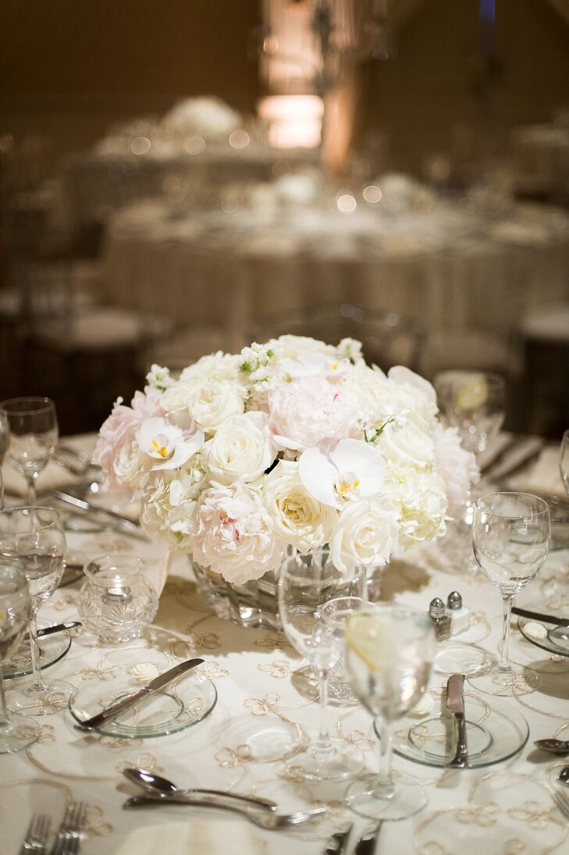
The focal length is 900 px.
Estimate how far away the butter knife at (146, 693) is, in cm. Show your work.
Opposite edges: (78, 729), (203, 661)
Actual size across the line of sight: about 16.9 cm
Size in pixels = sqrt((203 - 78)^2 + (729 - 661)^2) = 142 px
Distance = focal length * actual size / size in pixels = 900 * 16.9 / 142 = 107.1 cm
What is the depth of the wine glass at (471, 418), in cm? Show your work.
Opposite edges: (476, 371), (476, 456)
Actual size across the line of sight: about 15.9 cm
Size in pixels = 456 - 371 = 85 px
Distance = focal length * actual size / size in pixels = 900 * 15.9 / 85 = 168.4 cm
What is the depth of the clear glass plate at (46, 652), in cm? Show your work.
Opposite edges: (4, 663), (72, 639)
Actual size across the line of sight: about 9.6 cm
Size in pixels = sqrt((72 - 4)^2 + (663 - 639)^2) = 72 px
Distance = focal length * actual size / size in pixels = 900 * 9.6 / 72 = 120.0 cm
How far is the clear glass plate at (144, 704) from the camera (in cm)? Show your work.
Opposite edges: (74, 722), (215, 688)
Actual size across the line of sight: about 17.7 cm
Size in pixels = sqrt((215 - 74)^2 + (722 - 688)^2) = 145 px
Distance = focal length * actual size / size in pixels = 900 * 17.7 / 145 = 109.9 cm
